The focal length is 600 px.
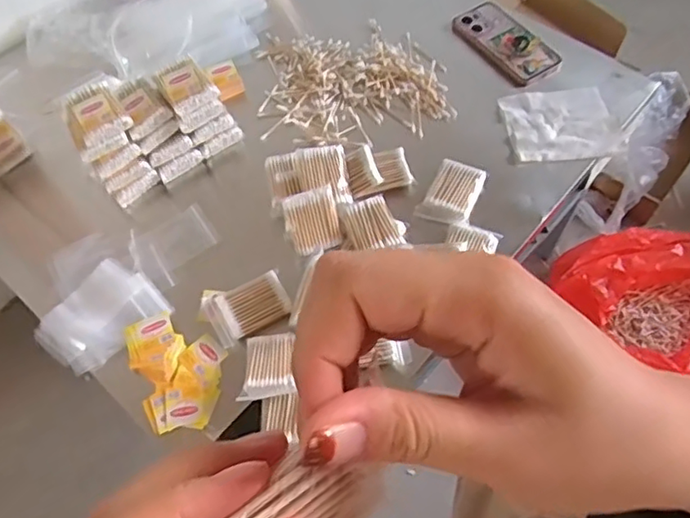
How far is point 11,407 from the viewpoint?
3.785 feet

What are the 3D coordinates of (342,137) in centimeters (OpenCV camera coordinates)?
(-0.4, -16.1, 78.6)

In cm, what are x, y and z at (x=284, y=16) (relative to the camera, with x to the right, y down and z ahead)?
(-10.4, -42.1, 103.6)

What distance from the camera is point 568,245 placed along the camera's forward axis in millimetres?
1252

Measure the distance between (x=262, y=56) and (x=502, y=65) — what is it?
34.3cm

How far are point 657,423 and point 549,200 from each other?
1.956 feet

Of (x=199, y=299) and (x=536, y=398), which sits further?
(x=199, y=299)

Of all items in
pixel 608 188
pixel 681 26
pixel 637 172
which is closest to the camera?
pixel 637 172

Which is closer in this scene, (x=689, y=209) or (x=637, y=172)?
(x=637, y=172)

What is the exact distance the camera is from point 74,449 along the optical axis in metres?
1.168

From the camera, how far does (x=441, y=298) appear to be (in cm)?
16.4

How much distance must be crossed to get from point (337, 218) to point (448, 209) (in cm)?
13.7

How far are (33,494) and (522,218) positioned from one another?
40.62 inches

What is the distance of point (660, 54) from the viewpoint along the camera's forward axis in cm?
147.4

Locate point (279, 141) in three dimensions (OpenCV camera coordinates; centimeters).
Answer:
(-8.7, -15.7, 79.2)

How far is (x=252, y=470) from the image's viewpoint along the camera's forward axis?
16.2 centimetres

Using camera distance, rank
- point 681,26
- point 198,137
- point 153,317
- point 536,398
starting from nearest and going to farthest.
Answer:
point 536,398 → point 153,317 → point 198,137 → point 681,26

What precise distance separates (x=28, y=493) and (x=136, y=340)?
70.4cm

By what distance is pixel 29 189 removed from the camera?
32.19 inches

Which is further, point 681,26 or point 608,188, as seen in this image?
point 681,26

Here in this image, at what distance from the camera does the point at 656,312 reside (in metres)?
1.066

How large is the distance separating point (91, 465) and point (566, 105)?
41.95 inches

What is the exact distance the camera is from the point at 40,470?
114.5 centimetres
